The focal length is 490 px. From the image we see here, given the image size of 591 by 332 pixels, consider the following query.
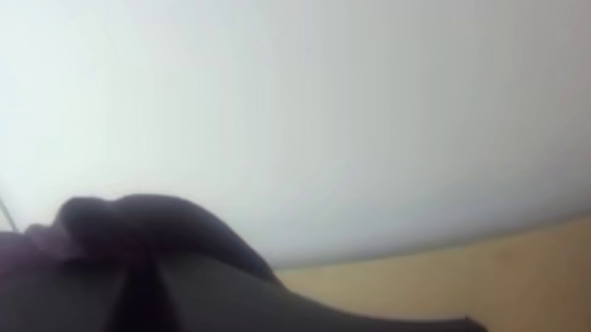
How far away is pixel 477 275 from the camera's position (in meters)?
0.607

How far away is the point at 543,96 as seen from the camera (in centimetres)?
64.6

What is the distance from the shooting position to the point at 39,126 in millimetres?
1012

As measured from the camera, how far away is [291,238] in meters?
0.913

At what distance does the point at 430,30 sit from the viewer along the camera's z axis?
0.654 meters

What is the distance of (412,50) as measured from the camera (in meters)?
0.677

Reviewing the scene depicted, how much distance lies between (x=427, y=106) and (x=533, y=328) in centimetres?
35.4

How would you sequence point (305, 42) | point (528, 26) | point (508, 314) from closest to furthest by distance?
point (508, 314) < point (528, 26) < point (305, 42)

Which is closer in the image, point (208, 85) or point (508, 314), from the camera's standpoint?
point (508, 314)

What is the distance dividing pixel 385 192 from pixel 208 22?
0.398m

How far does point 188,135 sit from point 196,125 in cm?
3.0

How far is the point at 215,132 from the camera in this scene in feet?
2.802

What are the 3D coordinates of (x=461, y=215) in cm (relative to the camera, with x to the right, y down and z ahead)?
(27.7, 8.3, 77.6)

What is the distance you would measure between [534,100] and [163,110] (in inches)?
24.92

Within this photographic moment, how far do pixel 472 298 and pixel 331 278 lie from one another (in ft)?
0.767

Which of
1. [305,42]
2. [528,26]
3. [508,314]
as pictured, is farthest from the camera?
[305,42]

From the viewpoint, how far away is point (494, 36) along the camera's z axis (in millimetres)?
629

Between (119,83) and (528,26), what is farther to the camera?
(119,83)

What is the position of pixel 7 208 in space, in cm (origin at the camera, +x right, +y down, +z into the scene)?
(-81.6, 13.8, 124.1)

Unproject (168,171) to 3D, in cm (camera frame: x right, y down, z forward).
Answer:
(-24.8, 1.1, 93.8)

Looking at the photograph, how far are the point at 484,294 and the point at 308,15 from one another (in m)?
0.453

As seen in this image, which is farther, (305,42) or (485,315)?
(305,42)

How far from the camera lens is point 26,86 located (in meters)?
0.967
